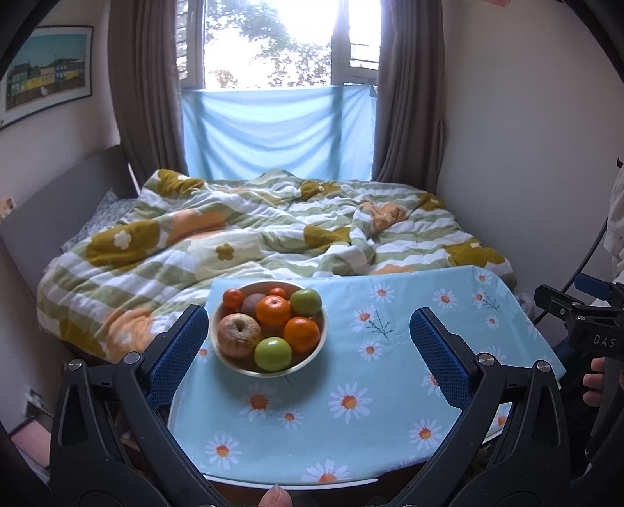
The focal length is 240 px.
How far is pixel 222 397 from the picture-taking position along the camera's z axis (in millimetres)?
290

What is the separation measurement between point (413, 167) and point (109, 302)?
1793 millimetres

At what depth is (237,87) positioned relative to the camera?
1299mm

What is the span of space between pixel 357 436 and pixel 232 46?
1.850 meters

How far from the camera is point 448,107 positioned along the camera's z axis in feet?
3.738

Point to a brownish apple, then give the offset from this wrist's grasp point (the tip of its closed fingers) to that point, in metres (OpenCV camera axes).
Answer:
(239, 334), offset (-0.104, 0.105, 0.190)

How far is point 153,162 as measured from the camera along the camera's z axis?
1239mm

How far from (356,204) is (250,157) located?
841mm

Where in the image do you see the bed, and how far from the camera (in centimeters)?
(273, 230), 92.3 centimeters

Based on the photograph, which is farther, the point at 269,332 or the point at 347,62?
the point at 347,62

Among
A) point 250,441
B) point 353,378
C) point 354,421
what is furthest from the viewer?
point 353,378

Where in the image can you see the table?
[390, 441]

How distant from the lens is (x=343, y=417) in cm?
27.2

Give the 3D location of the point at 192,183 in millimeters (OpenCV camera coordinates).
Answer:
(-552, -259, 1015)

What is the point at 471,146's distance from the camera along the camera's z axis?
1020 millimetres

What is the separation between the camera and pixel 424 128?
1.325m

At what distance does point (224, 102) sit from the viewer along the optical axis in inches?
51.83

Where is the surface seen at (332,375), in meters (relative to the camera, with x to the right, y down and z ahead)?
(0.034, 0.213, 0.332)

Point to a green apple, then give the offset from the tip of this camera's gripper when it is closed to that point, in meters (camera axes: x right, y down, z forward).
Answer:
(273, 353), offset (-0.052, 0.127, 0.179)

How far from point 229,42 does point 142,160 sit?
0.961 meters

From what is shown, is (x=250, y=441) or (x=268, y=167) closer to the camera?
(x=250, y=441)
